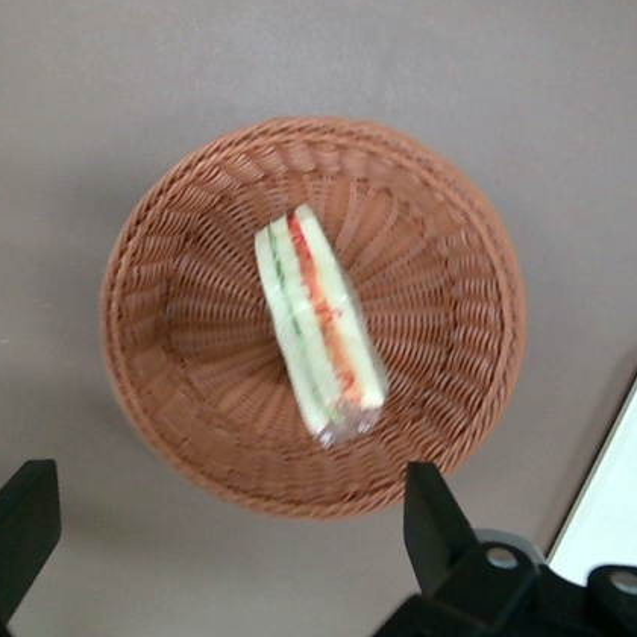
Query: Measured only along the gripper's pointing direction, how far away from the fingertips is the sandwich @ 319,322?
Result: 20.0 centimetres
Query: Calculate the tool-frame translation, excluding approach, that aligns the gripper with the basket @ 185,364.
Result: left 6.0 centimetres, down 6.2 centimetres
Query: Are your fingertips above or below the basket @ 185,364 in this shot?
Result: below
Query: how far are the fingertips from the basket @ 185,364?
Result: 30.3 centimetres
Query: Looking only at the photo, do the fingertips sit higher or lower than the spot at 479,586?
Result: higher
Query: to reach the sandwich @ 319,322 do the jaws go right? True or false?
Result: true
